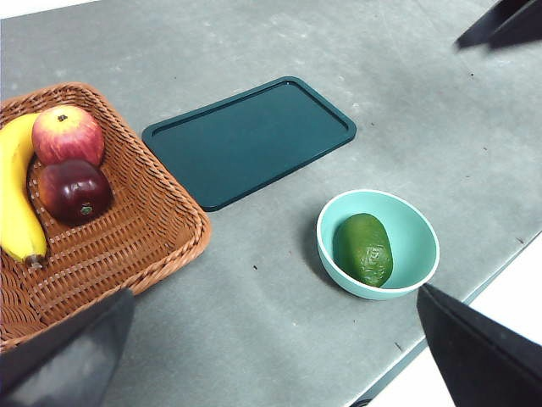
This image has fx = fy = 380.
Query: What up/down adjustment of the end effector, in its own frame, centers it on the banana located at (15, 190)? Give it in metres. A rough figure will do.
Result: Go 0.05 m down.
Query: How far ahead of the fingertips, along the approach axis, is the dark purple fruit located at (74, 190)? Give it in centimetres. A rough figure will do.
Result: Roughly 24 cm ahead of the tips.
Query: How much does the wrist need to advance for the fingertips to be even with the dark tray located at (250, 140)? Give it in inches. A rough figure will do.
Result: Close to 16 in.
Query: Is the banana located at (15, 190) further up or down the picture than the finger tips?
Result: The banana located at (15, 190) is further up in the picture.
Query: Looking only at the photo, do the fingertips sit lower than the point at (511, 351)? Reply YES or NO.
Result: NO.
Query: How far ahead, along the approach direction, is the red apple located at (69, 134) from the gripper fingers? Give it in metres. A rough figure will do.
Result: 0.29 m from the fingertips.
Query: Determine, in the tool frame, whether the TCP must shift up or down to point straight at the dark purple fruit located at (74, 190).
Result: Go down.
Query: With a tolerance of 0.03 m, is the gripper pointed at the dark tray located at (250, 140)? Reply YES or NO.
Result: NO
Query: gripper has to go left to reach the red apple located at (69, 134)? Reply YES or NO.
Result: YES
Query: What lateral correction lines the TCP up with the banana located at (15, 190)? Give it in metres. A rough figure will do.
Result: Looks like 0.26 m left.
